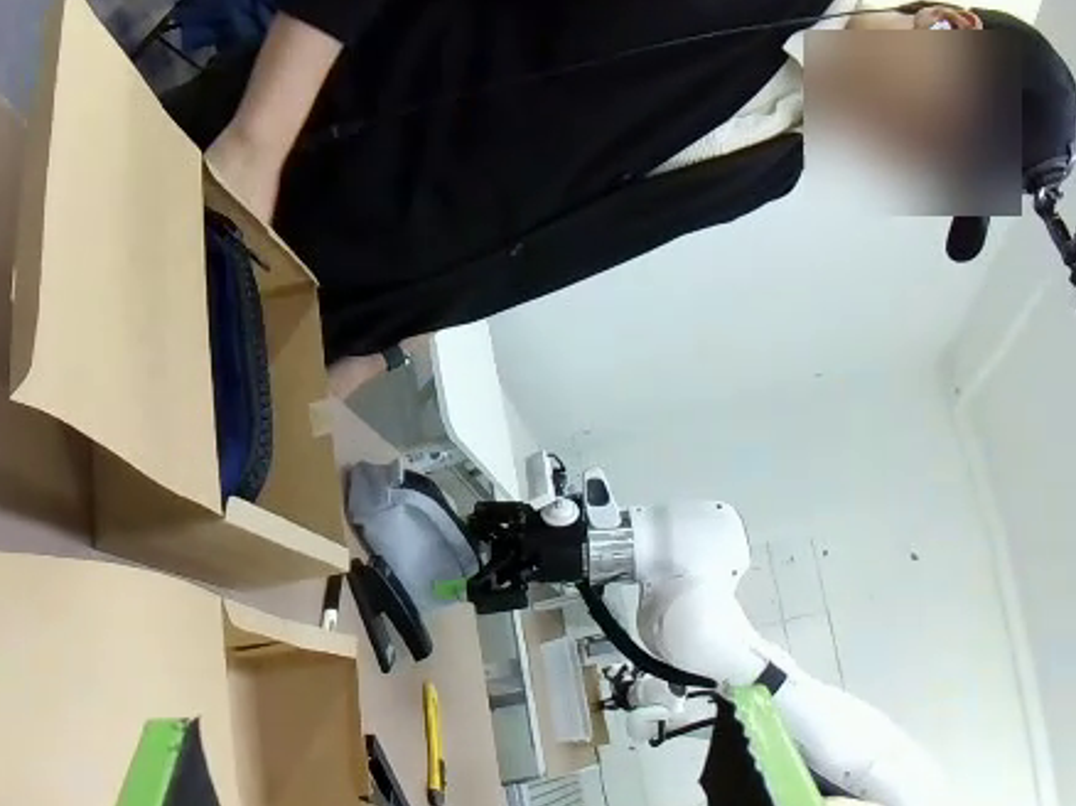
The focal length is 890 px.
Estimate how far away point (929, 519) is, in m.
3.45
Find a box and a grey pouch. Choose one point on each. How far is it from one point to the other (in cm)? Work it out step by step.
Box: at (28, 667), depth ≈ 30.6 cm
Grey pouch: at (404, 519), depth ≈ 90.6 cm
Gap across the image ≈ 13.7 cm
Depth gap = 90.6 − 30.6 = 60.0 cm
Distance = √(gap across the image² + depth gap²) = √(13.7² + 60.0²) = 61.5 cm
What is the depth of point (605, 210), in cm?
75.5
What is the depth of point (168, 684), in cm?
37.6
